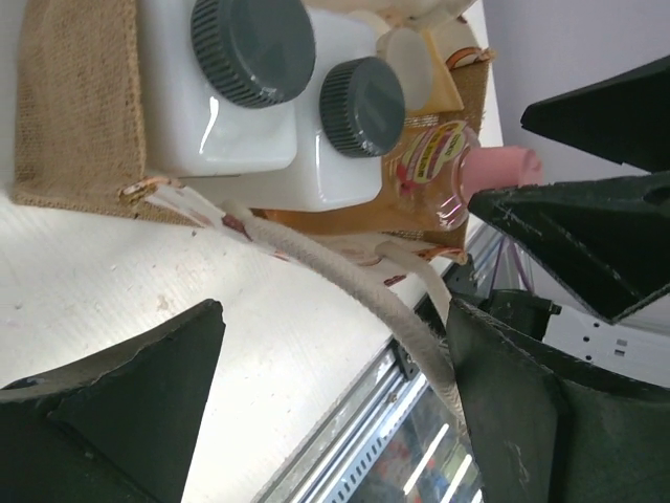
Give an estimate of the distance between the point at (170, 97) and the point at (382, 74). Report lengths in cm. 7.5 cm
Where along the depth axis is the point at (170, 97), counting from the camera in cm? 11.6 cm
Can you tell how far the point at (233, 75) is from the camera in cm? 10.9 cm
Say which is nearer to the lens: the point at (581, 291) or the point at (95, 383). the point at (95, 383)
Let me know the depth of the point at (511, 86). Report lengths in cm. 61.5 cm
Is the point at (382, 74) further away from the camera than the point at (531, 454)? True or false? true
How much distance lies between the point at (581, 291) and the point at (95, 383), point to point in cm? 18.4 cm
